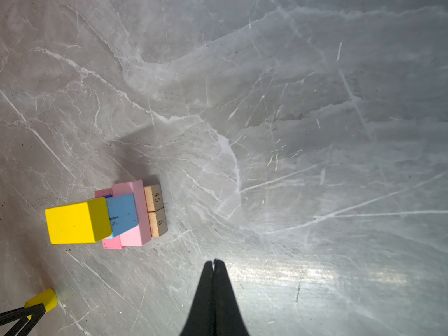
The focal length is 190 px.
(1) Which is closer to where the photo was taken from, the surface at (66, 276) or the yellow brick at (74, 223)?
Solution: the yellow brick at (74, 223)
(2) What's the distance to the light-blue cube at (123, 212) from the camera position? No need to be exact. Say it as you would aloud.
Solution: sixteen centimetres
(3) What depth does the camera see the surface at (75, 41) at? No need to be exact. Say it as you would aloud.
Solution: twenty-three centimetres
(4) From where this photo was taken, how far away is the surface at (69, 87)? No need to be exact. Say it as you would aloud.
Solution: twenty-four centimetres
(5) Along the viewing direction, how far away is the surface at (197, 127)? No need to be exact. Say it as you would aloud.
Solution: eighteen centimetres
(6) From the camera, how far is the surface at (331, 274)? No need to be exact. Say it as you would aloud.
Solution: fifteen centimetres
